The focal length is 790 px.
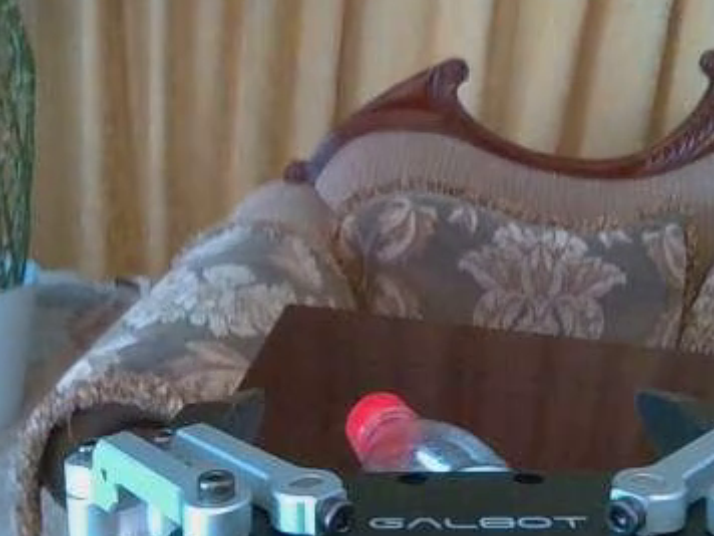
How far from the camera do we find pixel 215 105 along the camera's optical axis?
2.294m

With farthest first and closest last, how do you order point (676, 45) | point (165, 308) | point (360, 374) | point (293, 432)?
point (676, 45) > point (165, 308) > point (360, 374) > point (293, 432)

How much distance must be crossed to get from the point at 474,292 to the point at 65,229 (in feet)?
4.889

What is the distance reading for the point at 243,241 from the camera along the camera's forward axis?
1356mm

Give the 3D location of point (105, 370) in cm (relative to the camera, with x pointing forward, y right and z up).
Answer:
(90.5, -27.8, -11.2)

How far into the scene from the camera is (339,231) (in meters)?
1.508

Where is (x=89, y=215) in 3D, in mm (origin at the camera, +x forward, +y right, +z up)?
(2409, -795, 158)

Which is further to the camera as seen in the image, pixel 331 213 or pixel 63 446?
pixel 331 213

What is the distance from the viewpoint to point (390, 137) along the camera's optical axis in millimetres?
1688

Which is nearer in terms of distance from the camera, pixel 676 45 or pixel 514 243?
pixel 514 243

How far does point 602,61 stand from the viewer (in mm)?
2111

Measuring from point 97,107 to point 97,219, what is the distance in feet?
1.113

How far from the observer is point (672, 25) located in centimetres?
204.2

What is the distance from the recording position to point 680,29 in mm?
2039

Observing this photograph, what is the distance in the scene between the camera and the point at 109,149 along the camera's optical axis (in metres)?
2.331

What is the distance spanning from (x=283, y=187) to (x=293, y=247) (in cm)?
35.8

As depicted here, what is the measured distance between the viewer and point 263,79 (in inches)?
88.50

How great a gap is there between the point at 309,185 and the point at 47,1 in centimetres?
107.1

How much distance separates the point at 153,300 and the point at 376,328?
63.6cm

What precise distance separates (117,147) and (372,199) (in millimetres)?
1120

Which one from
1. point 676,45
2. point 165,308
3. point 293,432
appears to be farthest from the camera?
point 676,45

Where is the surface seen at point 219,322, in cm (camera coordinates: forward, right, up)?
(104.3, -17.6, -6.9)

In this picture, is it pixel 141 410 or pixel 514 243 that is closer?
pixel 141 410
